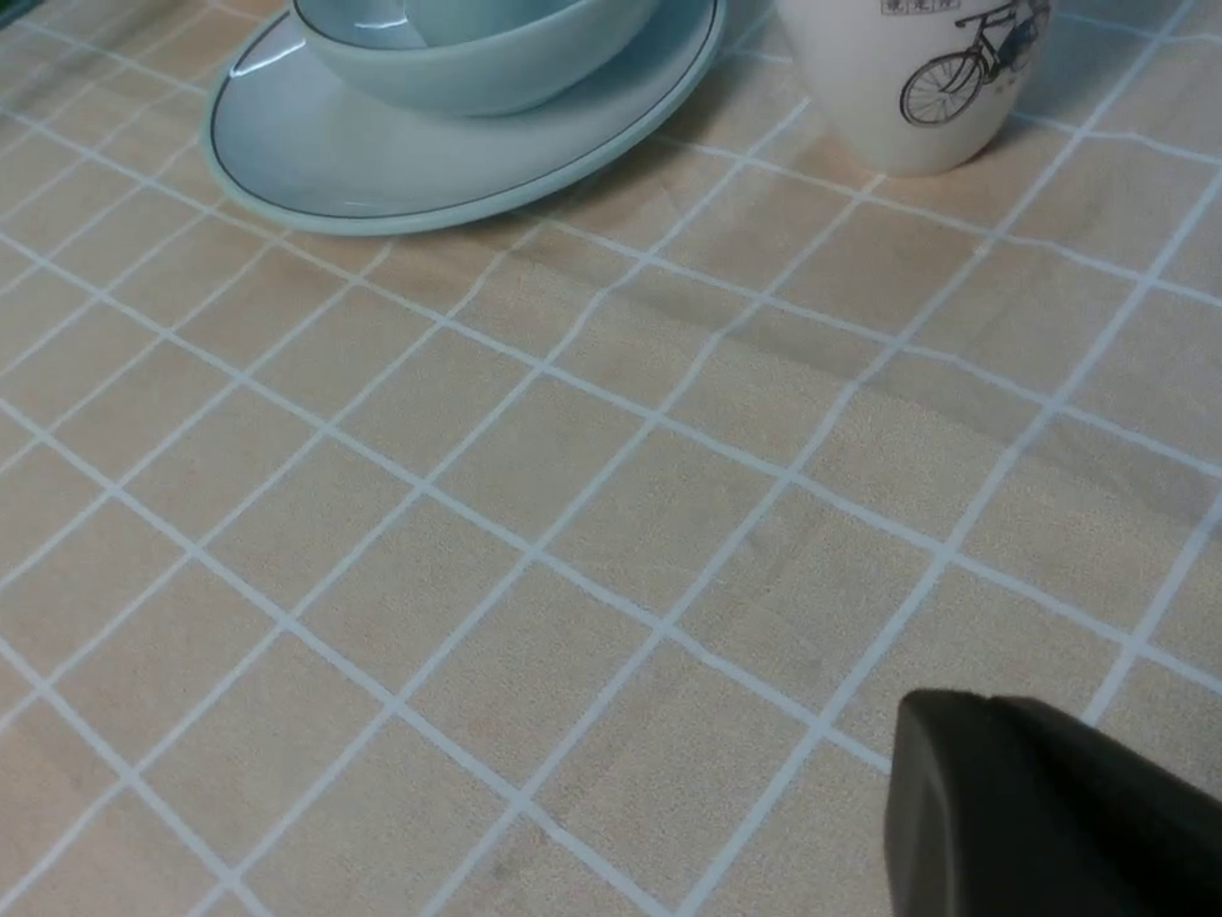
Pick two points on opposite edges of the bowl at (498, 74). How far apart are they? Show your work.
True span ≈ 9.0 cm
Edge pixels: (318, 57), (611, 57)
Span in the image = 611 − 318 = 293 px
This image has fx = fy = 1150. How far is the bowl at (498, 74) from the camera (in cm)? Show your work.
Depth = focal length × true span / span in the image = 1150 × 9.0 / 293 = 35.3 cm
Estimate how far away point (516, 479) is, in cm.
28.6
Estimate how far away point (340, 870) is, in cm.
23.0
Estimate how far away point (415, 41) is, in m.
0.415
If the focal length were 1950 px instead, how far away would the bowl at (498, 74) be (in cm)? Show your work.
Depth = focal length × true span / span in the image = 1950 × 9.0 / 293 = 59.9 cm
